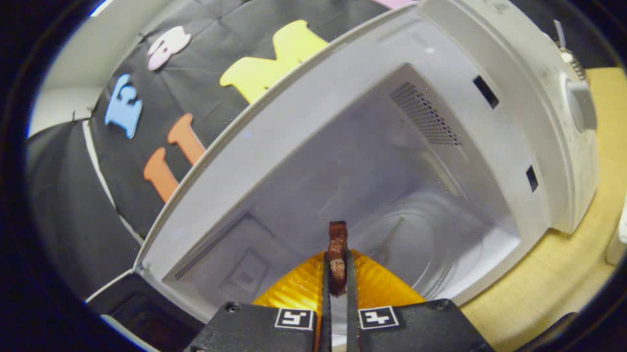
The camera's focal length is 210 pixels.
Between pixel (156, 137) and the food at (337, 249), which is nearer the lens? The food at (337, 249) is closer.
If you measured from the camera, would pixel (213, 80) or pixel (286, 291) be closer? Going with pixel (286, 291).
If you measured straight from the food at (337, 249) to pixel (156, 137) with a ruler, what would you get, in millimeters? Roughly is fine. 765 millimetres or so.
